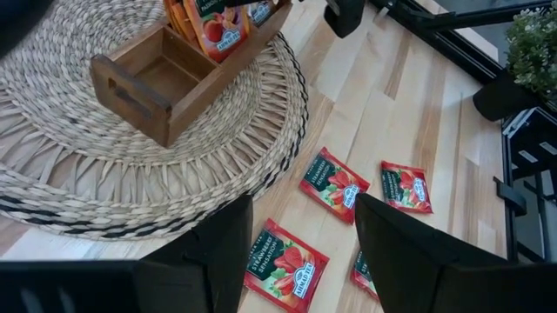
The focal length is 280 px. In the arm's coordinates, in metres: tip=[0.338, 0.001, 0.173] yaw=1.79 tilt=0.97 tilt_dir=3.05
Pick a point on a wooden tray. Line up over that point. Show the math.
Wooden tray: at (159, 81)
Spot straight below the gripper: (213, 275)
Offset right in the image ≈ -0.081 m
Offset up in the image ≈ 0.174 m
Image right, in the arm's axes = (cos(yaw), sin(yaw)) = (cos(1.79), sin(1.79)) = (-0.217, 0.976)
Image up, in the arm's axes = (-sin(yaw), cos(yaw)) = (-0.976, -0.217)
Move = offset right × image right + offset up × image up = -0.081 × (-0.217, 0.976) + 0.174 × (-0.976, -0.217) = (-0.152, -0.117) m
Target = tip + move = (0.338, 0.001) + (-0.152, -0.117) = (0.186, -0.116) m
Length of the move = √((-0.152)² + (-0.117)²) = 0.192 m
Lined up before the move (within 0.02 m)? 0.192 ≥ 0.02, so no
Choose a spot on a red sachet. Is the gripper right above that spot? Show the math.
Red sachet: at (332, 183)
Spot straight below the gripper: (213, 275)
Offset right in the image ≈ 0.122 m
Offset up in the image ≈ 0.105 m
Image right, in the arm's axes = (cos(yaw), sin(yaw)) = (cos(1.79), sin(1.79)) = (-0.217, 0.976)
Image up, in the arm's axes = (-sin(yaw), cos(yaw)) = (-0.976, -0.217)
Move = offset right × image right + offset up × image up = 0.122 × (-0.217, 0.976) + 0.105 × (-0.976, -0.217) = (-0.129, 0.096) m
Target = tip + move = (0.338, 0.001) + (-0.129, 0.096) = (0.209, 0.097) m
Length of the move = √((-0.129)² + 0.096²) = 0.161 m
Lined up (within 0.02 m)? 0.161 ≥ 0.02, so no
